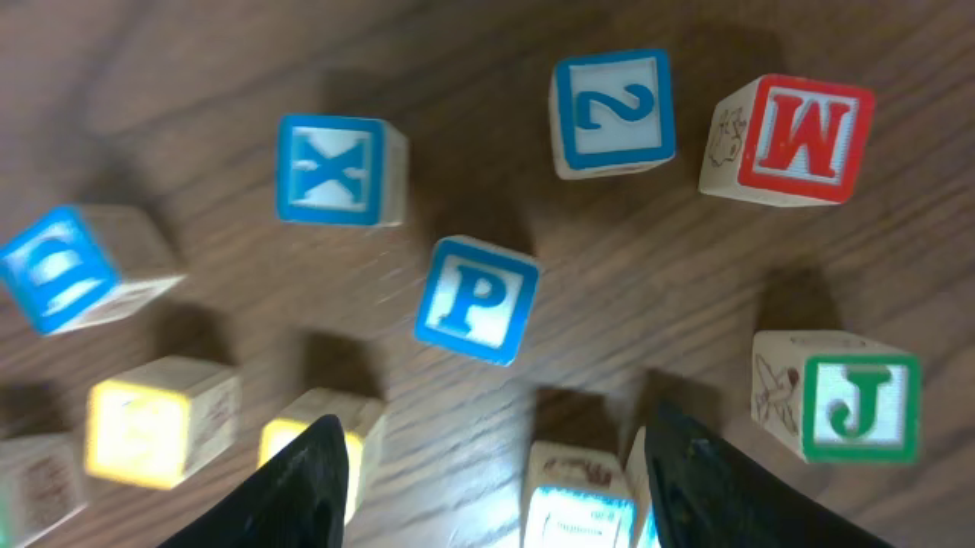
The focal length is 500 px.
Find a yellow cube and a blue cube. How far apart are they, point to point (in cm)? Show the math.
Yellow cube: at (163, 410), depth ≈ 15.0 cm
Blue cube: at (482, 282), depth ≈ 13.9 cm
Difference across the image ≈ 10.5 cm
Depth difference = 15.0 - 13.9 = 1.1 cm
Straight-line distance = sqrt(difference across the image^2 + depth difference^2) = sqrt(10.5^2 + 1.1^2) = 10.6 cm
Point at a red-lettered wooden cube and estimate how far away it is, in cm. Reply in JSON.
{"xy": [789, 124], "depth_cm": 12.9}
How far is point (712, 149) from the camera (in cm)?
15.3
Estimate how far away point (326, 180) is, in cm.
14.0
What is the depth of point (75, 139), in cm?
17.8
